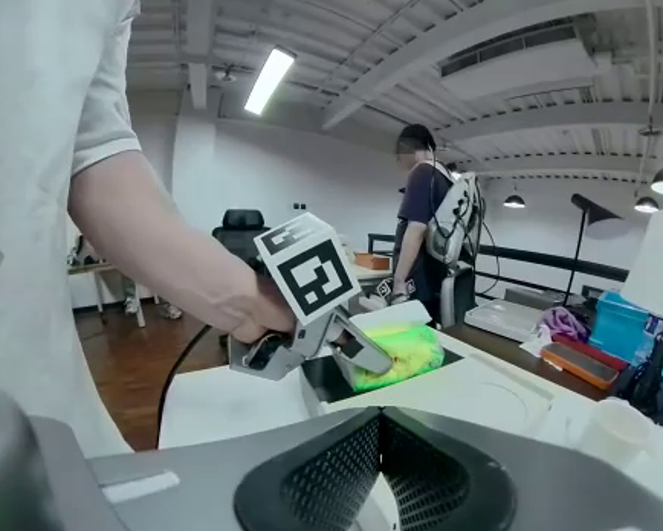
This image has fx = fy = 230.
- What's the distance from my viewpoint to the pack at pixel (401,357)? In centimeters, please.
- It's 26.2 centimeters away.
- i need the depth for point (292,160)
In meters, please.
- Around 3.817 meters.
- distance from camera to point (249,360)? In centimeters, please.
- Point (249,360) sits about 22.4 centimeters away.
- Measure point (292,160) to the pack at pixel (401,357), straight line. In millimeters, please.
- That's roughly 4086 millimeters.
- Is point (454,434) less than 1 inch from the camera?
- No
